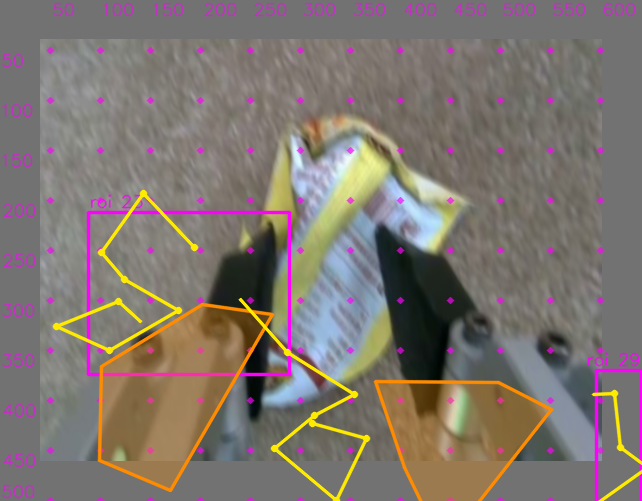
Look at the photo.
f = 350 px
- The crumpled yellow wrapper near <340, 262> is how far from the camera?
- ~13.0 cm
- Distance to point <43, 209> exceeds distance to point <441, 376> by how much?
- ~9.4 cm
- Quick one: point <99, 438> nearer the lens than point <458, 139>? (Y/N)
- Y
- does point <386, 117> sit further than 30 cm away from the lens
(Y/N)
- N
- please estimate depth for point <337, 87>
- ~15.5 cm
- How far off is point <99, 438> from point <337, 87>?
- ~13.3 cm
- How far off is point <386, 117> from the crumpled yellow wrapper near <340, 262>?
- ~5.3 cm
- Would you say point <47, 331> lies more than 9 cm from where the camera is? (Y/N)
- Y
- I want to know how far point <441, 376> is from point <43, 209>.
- ~21.3 cm
